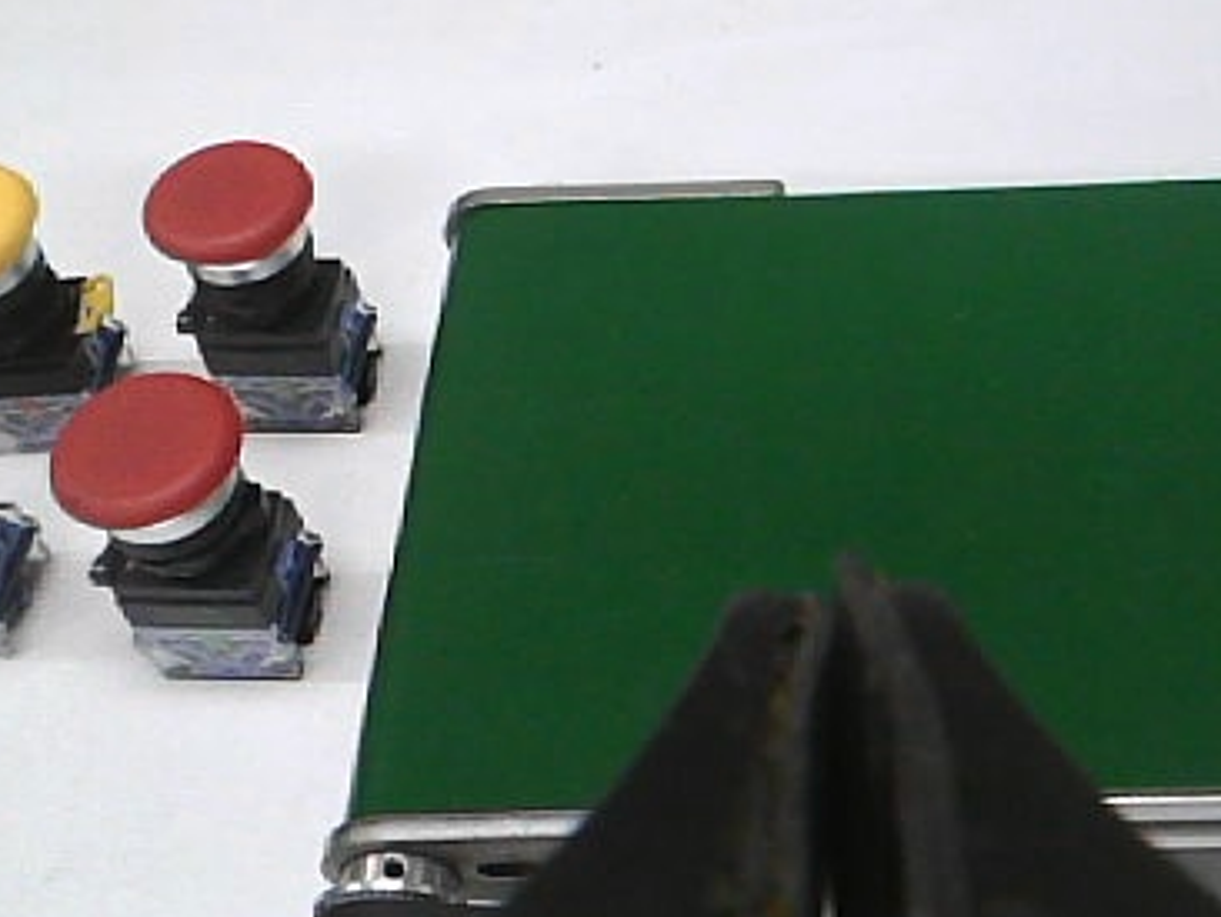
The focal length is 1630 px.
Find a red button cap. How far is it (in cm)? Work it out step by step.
Pixel: (231, 201)
Edge pixels: (145, 203), (311, 203)
Span in the image = 311 - 145 = 166 px
True span: about 3.8 cm
Distance from the camera = focal length * true span / span in the image = 1630 * 3.8 / 166 = 37.3 cm
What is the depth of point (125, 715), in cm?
37.6
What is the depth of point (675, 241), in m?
0.374
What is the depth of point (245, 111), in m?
0.508
